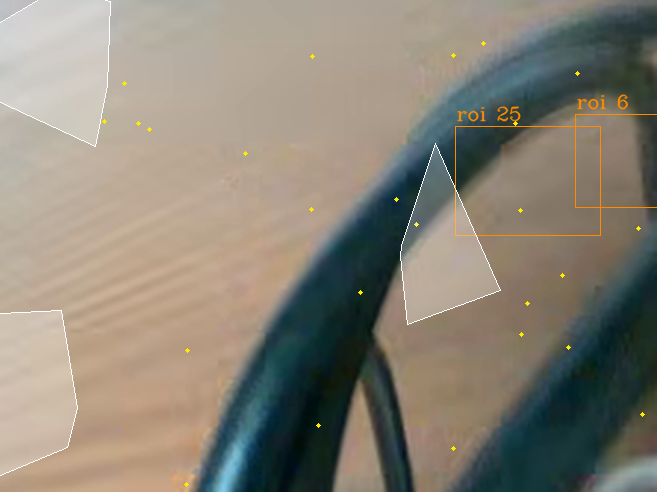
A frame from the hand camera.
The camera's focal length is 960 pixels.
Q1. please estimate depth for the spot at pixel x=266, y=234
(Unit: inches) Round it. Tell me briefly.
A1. About 12 inches from the camera.

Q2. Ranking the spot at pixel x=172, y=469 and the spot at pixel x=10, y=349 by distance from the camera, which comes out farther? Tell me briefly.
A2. The spot at pixel x=10, y=349 is deeper.

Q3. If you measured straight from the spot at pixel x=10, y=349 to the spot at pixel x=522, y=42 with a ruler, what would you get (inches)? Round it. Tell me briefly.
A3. It comes to 8 inches.

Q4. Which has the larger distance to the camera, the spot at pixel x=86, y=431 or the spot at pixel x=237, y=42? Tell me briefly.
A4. My answer is the spot at pixel x=237, y=42.

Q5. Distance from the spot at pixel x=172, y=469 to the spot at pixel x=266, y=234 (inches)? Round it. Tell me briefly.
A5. Close to 3 inches.

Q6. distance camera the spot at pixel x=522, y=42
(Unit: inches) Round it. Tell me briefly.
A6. Close to 11 inches.

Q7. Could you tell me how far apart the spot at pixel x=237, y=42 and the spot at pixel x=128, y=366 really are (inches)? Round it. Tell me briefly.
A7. My estimate is 5 inches.

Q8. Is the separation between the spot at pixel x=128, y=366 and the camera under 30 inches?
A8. Yes.

